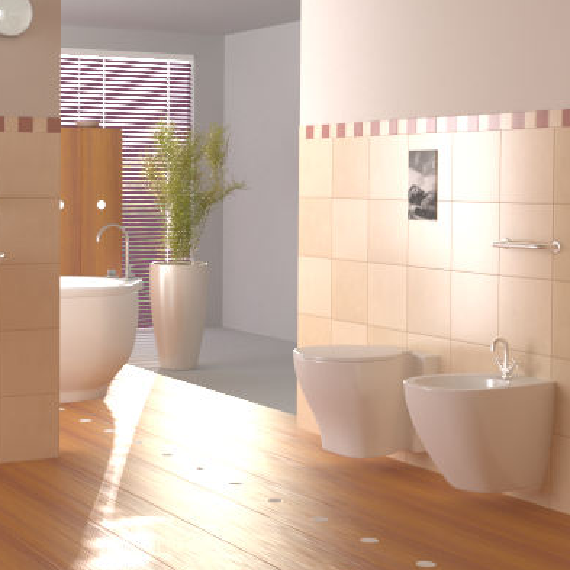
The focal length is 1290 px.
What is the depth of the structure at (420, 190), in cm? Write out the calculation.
Edge pixels: (422, 150), (421, 219)
Physical size ≈ 27.7 cm
Apparent size = √((422 − 421)² + (219 − 150)²) = 69 px
Distance = focal length × physical size / apparent size = 1290 × 27.7 / 69 = 517.9 cm
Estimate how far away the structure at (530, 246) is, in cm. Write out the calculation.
Edge pixels: (491, 243), (560, 247)
Physical size ≈ 24.4 cm
Apparent size = √((560 − 491)² + (247 − 243)²) = 69 px
Distance = focal length × physical size / apparent size = 1290 × 24.4 / 69 = 456.2 cm
